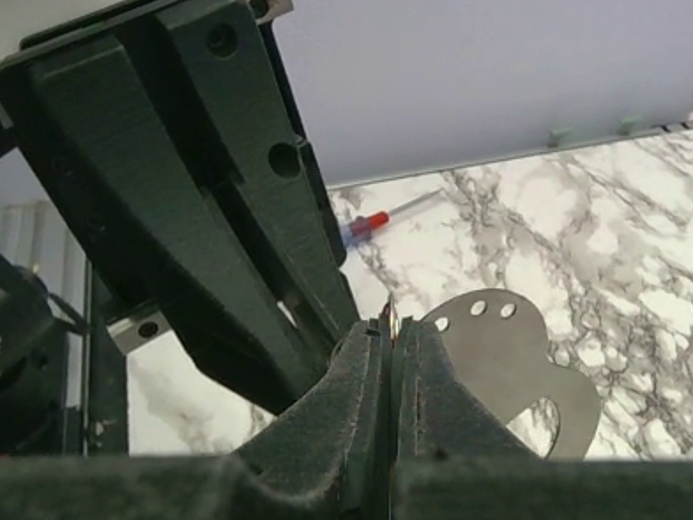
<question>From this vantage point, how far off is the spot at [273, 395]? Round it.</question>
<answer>18cm.</answer>
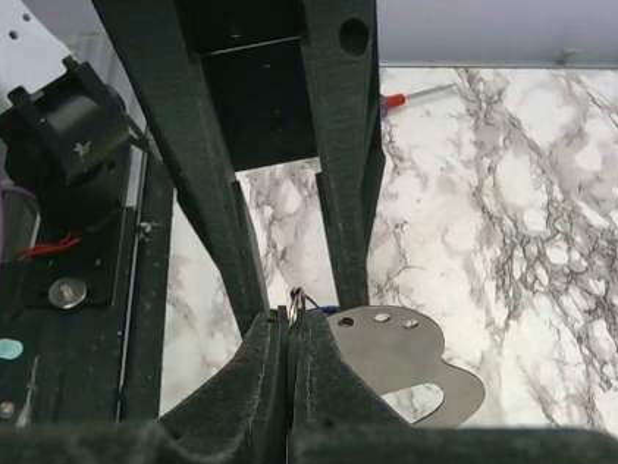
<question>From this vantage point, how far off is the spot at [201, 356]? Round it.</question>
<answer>45cm.</answer>
